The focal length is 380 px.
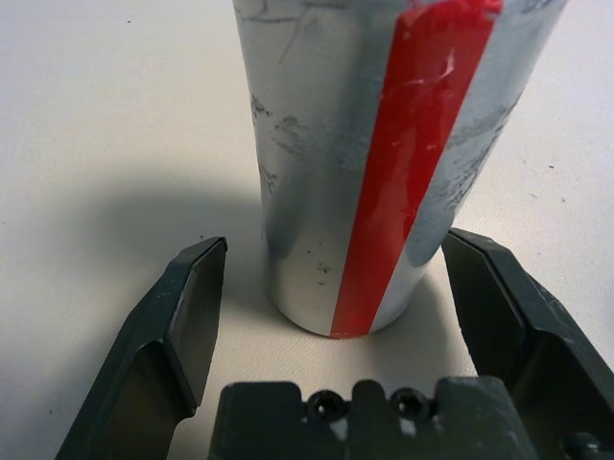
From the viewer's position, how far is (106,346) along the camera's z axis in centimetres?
12.2

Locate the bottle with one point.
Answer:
(383, 163)

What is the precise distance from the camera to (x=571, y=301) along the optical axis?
0.136m

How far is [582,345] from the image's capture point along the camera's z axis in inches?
2.92

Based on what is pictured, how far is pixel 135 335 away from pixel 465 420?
64 mm

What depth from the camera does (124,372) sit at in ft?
0.236

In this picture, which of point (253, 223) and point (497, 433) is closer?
point (497, 433)

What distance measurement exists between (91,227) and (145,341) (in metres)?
0.091

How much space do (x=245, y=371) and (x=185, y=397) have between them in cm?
3.4

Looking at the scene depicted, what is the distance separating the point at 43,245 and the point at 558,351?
0.544 ft

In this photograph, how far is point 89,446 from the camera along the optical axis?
0.200 feet

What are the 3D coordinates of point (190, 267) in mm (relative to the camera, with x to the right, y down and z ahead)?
(-30, 9, 97)

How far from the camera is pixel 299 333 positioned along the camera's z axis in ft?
0.423

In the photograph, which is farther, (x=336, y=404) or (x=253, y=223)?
(x=253, y=223)

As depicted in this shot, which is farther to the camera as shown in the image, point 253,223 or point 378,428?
point 253,223

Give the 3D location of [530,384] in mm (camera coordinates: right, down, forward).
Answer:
(49, 33, 82)

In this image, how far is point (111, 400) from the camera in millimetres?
68

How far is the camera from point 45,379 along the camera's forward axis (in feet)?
0.379
